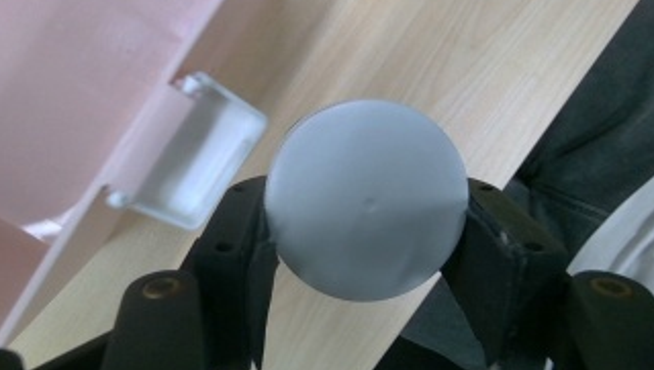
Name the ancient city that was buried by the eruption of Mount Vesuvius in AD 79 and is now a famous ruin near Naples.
The city was Pompeii.

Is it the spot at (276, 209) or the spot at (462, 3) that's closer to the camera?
the spot at (276, 209)

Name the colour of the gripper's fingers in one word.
Black

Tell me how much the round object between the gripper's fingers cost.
I can't tell what it cost from a photo.

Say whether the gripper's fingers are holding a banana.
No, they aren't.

